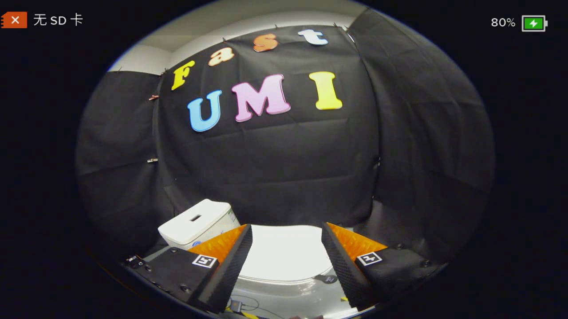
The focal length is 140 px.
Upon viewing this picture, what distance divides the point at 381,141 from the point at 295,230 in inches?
32.13

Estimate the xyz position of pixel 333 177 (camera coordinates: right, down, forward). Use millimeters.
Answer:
(303, 124, 927)

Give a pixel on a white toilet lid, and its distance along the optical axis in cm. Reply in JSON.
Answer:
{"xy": [284, 254], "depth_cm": 44.8}

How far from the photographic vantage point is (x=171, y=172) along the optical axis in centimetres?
103.5

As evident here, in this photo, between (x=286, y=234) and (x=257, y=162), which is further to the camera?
(x=257, y=162)

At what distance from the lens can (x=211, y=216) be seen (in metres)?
0.526

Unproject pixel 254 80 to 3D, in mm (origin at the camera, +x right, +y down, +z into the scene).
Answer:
(-234, -649, 822)

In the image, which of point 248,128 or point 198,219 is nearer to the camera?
point 198,219

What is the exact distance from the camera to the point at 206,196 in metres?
1.072

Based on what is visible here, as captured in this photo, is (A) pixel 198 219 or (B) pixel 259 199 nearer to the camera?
(A) pixel 198 219

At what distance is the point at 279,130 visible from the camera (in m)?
0.885

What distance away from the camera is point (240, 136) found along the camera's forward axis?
0.916 metres

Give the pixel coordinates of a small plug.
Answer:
(238,306)

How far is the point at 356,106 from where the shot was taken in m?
0.797

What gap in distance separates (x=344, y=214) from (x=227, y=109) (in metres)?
1.266

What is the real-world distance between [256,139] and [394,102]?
0.914 meters

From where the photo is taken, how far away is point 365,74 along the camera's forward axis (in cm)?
72.3

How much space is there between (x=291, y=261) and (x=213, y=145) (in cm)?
96.6

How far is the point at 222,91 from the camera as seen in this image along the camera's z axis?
2.797 ft
